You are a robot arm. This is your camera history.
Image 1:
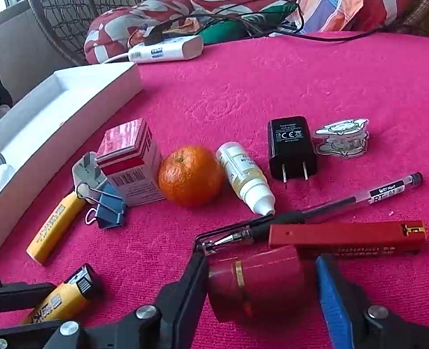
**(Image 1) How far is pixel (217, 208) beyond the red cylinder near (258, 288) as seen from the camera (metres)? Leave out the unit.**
0.071

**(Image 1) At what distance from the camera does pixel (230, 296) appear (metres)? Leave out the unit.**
0.103

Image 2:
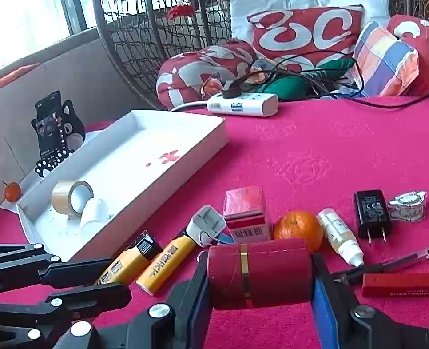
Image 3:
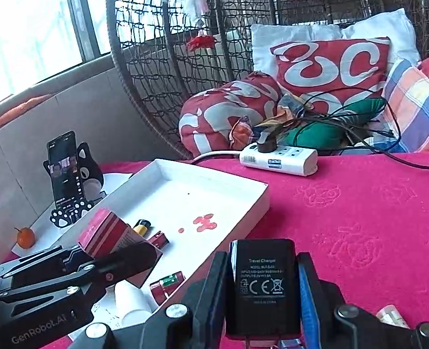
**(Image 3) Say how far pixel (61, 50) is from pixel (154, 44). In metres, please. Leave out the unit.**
0.394

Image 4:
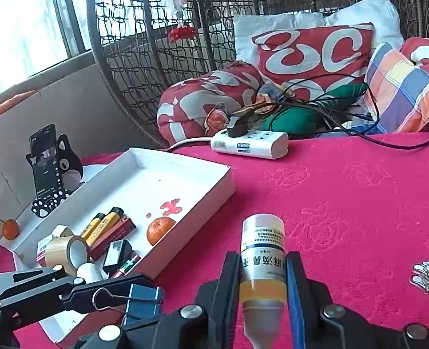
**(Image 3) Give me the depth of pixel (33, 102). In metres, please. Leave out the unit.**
0.551

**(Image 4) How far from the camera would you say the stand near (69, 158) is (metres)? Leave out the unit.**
0.524

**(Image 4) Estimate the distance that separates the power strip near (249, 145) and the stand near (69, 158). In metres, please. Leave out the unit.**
0.379

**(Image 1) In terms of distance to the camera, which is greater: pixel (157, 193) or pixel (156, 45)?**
pixel (156, 45)

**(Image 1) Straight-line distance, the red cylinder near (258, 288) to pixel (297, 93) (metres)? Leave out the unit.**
0.199

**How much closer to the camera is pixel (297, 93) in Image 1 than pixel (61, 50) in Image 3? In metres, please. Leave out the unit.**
0.546

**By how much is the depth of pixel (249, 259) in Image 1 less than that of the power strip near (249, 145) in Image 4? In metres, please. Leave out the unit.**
0.311

